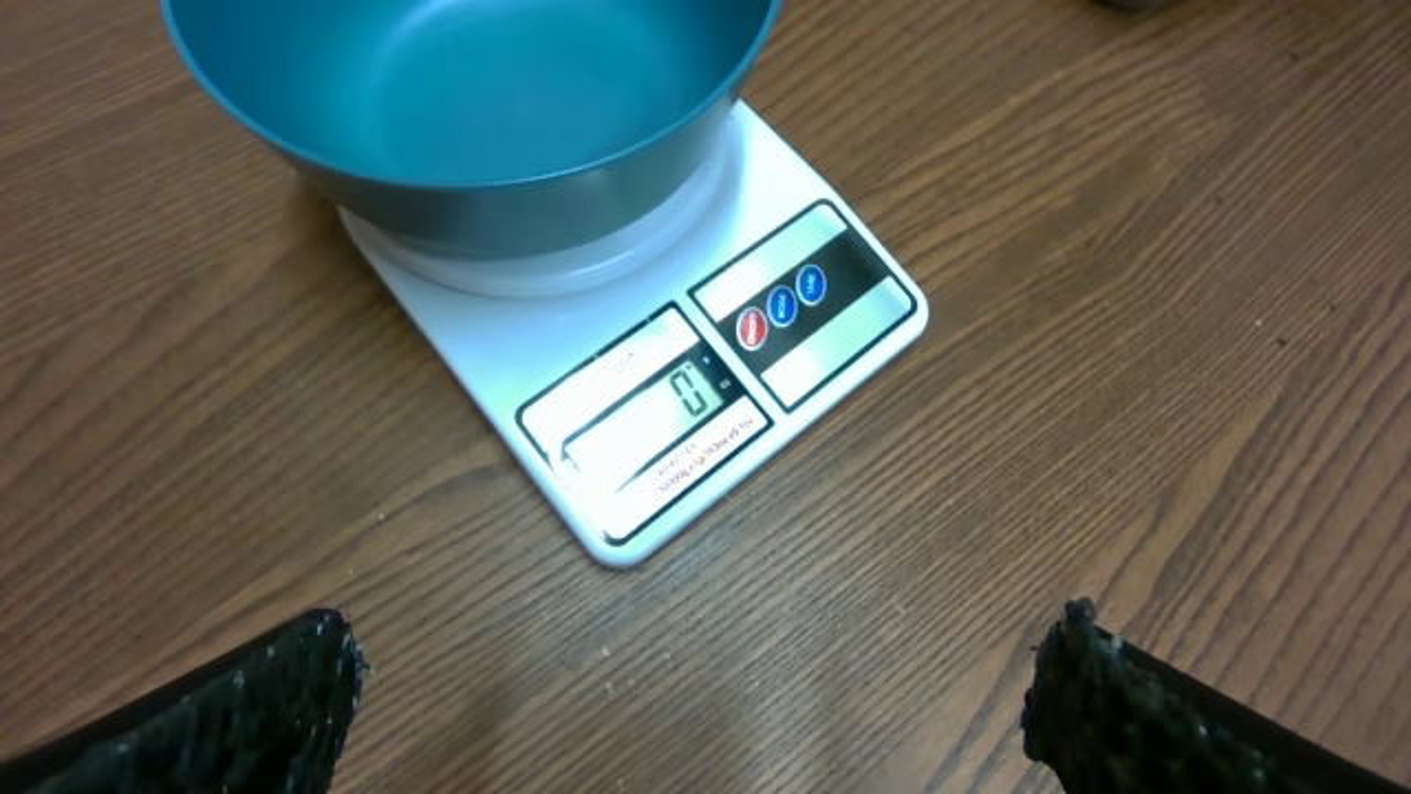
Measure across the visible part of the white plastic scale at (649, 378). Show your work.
Real span: about 14.9 cm
Opposite edges: (475, 400), (796, 155)
Apparent span = sqrt((796 - 475)^2 + (400 - 155)^2) = 404 px
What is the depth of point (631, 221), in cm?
22.3
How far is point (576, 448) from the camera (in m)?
0.23
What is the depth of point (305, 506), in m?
0.24
